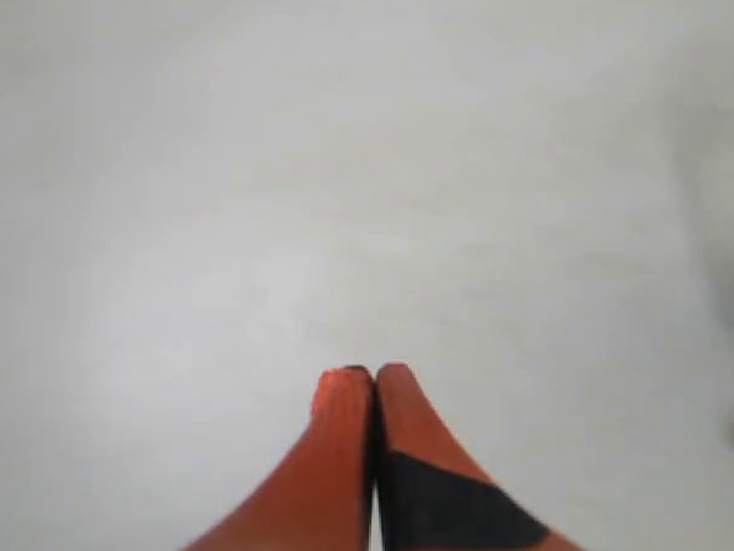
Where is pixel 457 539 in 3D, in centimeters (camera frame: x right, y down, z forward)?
(1.0, 2.8, 6.5)

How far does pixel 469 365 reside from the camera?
0.276 metres

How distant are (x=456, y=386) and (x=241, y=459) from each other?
0.107m

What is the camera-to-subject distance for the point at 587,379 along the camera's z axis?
269 mm

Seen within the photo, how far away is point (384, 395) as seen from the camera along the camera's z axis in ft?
0.333

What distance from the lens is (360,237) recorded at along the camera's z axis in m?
0.286

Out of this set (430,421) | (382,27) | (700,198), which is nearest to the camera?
(430,421)

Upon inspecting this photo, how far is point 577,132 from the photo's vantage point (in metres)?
0.274

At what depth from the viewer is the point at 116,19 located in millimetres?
318

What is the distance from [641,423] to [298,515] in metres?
0.235

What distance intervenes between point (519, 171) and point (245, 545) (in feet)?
0.790

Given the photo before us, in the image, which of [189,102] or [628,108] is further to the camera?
[189,102]

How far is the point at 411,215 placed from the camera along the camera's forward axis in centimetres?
28.4

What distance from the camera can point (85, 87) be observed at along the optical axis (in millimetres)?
317

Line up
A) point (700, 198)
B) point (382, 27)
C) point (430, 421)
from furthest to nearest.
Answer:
1. point (382, 27)
2. point (700, 198)
3. point (430, 421)

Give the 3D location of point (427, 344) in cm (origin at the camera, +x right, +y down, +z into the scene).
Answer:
(2.8, 3.2, 27.9)

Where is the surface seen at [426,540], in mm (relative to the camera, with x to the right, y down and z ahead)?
(6, 27, 65)

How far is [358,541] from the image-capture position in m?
0.066

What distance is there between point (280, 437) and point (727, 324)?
203mm

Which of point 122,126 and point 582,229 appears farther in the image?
point 122,126

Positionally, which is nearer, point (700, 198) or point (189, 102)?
point (700, 198)

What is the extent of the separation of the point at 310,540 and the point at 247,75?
10.84 inches

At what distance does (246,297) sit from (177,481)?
0.093m
